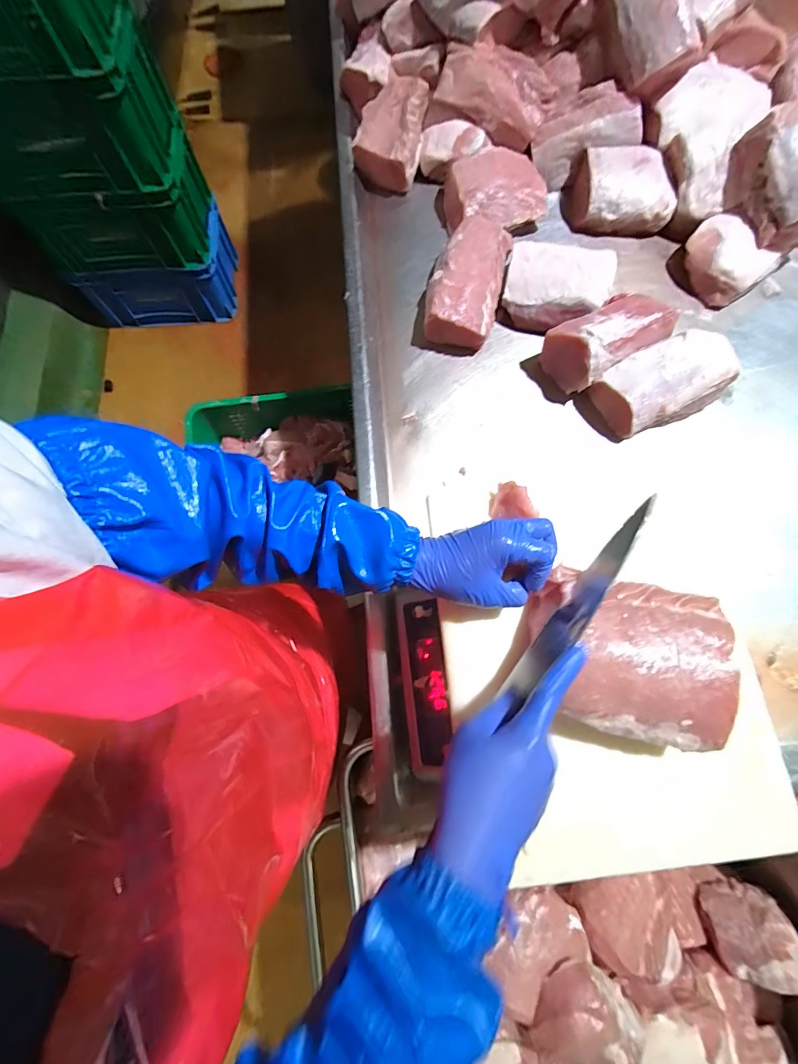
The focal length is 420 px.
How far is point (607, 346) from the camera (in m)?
0.576
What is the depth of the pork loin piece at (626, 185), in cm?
69.0
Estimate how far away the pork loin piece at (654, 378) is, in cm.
60.7
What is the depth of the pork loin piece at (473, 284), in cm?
65.8
